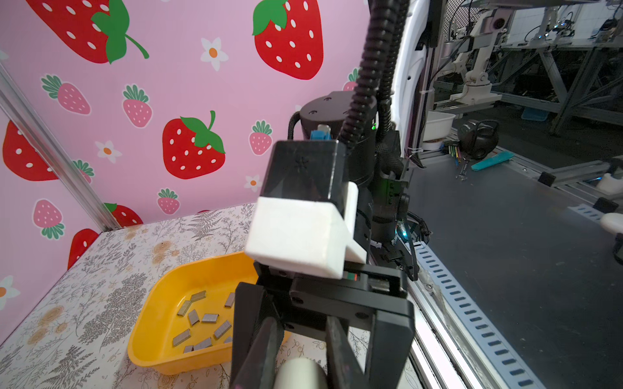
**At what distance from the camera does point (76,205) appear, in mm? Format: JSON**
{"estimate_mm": 629}

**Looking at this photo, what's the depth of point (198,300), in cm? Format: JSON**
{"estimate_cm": 42.5}

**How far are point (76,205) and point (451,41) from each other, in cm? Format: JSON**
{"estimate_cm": 110.7}

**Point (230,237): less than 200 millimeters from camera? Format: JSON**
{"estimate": false}

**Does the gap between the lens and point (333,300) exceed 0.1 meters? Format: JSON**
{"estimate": true}

